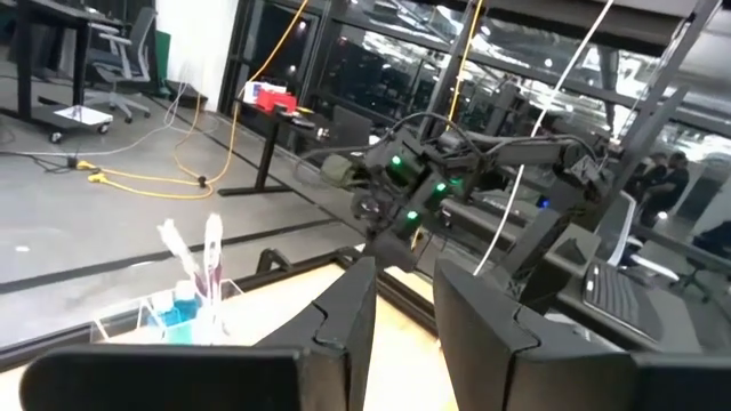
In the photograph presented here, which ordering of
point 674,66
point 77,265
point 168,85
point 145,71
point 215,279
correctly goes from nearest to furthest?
1. point 215,279
2. point 77,265
3. point 674,66
4. point 145,71
5. point 168,85

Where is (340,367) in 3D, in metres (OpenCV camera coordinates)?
(-0.004, 0.022, 0.052)

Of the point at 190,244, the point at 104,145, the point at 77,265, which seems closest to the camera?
the point at 77,265

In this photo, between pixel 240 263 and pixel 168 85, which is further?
pixel 168 85

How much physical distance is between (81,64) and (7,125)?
71.8 cm

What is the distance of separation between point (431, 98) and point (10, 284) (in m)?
3.364

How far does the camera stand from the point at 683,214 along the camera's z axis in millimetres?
2939

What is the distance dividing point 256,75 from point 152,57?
3.881ft

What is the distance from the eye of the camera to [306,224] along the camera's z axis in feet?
10.124

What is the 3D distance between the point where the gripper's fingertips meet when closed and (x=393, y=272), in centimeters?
86.6

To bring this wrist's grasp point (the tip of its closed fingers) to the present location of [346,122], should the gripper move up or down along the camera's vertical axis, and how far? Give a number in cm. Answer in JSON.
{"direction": "up", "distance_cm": 61.7}

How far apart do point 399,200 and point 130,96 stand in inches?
189.33

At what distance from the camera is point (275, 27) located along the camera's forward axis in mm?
4662

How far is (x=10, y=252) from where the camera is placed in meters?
1.715

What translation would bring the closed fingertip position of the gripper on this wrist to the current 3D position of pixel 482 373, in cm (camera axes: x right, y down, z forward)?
(1.2, 1.2, -4.0)

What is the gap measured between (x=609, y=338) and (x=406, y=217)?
0.796 m

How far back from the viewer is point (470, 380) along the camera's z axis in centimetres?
7.7

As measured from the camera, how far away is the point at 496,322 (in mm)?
68

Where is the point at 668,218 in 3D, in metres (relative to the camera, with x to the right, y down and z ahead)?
(2.451, 0.076, 2.989)

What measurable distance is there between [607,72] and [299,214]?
9.201 ft

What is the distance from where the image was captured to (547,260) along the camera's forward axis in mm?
1058

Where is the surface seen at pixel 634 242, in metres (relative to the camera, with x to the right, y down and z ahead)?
(2.162, 0.271, 2.980)

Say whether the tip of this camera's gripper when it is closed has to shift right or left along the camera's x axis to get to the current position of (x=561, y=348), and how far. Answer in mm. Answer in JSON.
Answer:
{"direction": "right", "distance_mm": 20}

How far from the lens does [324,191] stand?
3.928 metres

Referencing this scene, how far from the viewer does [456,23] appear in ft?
11.429

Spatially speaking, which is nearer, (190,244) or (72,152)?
(190,244)

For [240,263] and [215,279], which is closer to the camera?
[215,279]
